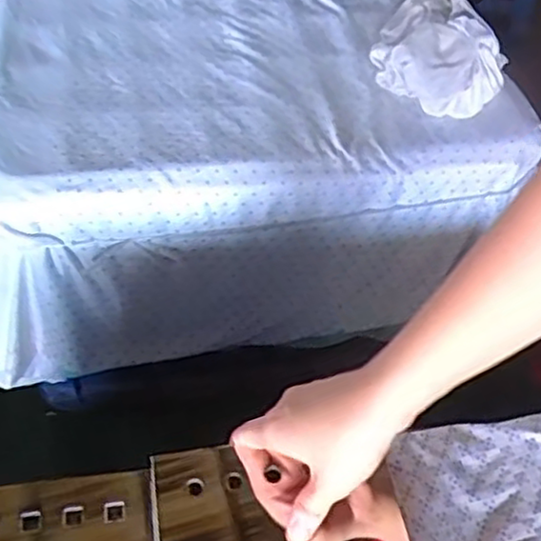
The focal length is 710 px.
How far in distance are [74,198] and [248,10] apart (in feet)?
1.27

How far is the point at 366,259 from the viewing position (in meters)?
0.79

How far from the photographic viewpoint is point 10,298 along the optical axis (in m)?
0.75

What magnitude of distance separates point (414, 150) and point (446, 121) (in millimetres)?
73

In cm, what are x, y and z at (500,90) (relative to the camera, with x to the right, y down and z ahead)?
(25.8, -20.2, 77.8)

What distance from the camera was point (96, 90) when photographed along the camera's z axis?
757 millimetres

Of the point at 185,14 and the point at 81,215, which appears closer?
the point at 81,215

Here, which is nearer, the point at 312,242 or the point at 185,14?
the point at 312,242

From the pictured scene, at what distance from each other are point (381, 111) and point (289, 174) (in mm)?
158

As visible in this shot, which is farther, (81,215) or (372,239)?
(372,239)

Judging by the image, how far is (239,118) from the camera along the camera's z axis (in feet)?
2.47

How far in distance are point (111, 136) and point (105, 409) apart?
387 mm

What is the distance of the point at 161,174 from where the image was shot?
68.3 centimetres

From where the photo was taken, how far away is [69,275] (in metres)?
0.72

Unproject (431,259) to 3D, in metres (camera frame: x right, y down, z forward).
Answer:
(0.186, -0.013, 0.811)

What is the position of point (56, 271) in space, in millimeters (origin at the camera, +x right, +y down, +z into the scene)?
(-214, 1, 719)

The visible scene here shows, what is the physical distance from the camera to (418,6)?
2.658 ft

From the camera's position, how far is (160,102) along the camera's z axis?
761 millimetres

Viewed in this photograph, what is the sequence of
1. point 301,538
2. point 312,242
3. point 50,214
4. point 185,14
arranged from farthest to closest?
point 185,14 → point 312,242 → point 50,214 → point 301,538

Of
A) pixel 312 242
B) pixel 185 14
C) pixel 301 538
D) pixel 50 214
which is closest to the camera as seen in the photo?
pixel 301 538

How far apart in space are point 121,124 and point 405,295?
14.97 inches

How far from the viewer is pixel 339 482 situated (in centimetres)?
41.6

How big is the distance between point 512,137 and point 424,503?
0.42m
